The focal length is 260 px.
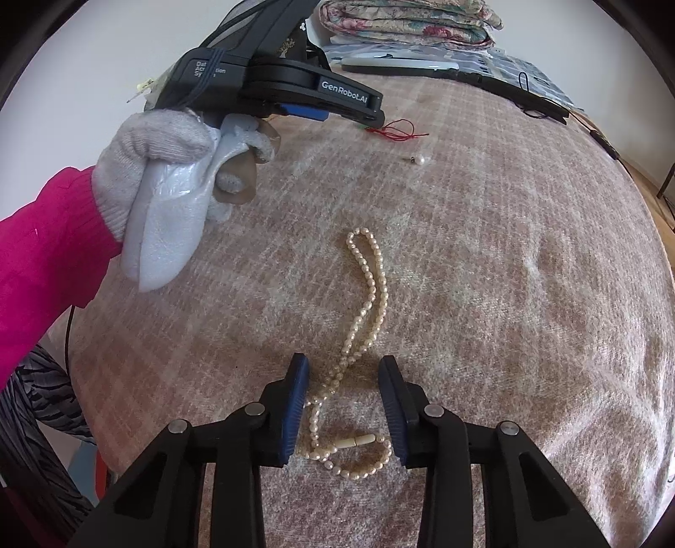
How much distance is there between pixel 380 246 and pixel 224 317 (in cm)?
10.6

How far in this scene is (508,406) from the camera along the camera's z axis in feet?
0.328

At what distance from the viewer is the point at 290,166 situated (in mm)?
213

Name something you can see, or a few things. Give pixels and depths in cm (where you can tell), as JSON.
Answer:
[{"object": "checked blanket", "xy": [506, 295], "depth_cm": 12.9}, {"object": "pearl necklace", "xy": [363, 312]}]

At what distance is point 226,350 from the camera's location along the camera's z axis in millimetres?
139

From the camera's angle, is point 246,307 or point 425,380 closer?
point 425,380

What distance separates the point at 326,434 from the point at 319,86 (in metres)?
0.174

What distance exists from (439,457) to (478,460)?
20 millimetres

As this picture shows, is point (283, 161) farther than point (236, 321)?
Yes

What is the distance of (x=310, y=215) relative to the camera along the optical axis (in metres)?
0.178

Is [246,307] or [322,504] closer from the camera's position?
[322,504]

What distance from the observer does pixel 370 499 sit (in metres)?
0.093

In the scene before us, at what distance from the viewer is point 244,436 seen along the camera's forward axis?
6.4 centimetres

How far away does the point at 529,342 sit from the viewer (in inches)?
4.44

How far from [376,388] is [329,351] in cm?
3.1

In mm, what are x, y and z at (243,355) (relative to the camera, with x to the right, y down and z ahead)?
(-54, 35, 137)

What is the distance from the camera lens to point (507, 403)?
3.98 inches

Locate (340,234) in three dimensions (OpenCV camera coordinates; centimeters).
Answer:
(0.1, -3.8, 16.5)
